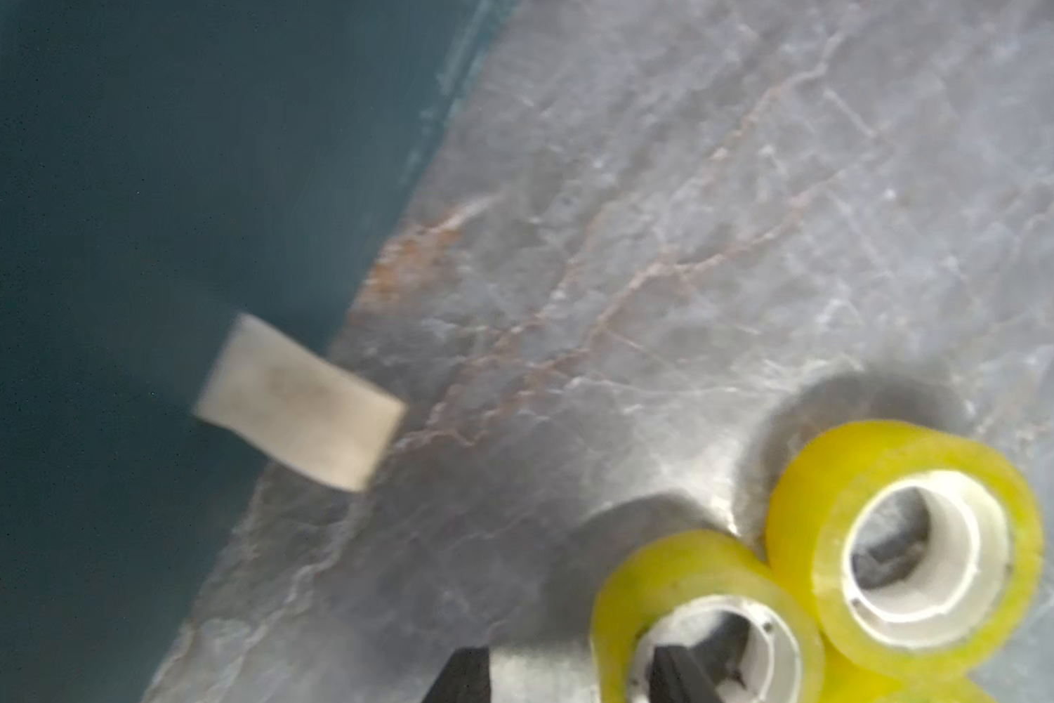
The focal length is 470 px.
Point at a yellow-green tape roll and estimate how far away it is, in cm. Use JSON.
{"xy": [928, 624], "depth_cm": 9.8}
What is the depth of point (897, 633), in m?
0.097
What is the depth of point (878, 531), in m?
0.110
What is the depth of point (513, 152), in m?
0.092
